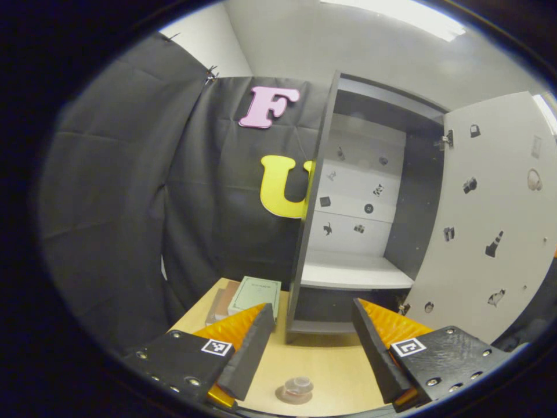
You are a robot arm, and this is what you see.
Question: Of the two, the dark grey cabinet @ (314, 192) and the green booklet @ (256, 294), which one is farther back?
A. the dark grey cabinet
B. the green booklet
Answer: B.

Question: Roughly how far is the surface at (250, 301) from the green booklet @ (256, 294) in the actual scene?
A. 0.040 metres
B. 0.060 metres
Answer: B.

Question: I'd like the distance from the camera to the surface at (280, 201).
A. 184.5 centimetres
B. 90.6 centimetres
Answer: B.

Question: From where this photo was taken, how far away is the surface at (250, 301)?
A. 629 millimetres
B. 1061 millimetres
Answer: A.

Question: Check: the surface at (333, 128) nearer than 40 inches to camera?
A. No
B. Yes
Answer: B.

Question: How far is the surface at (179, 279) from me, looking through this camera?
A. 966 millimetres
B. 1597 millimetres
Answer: A.

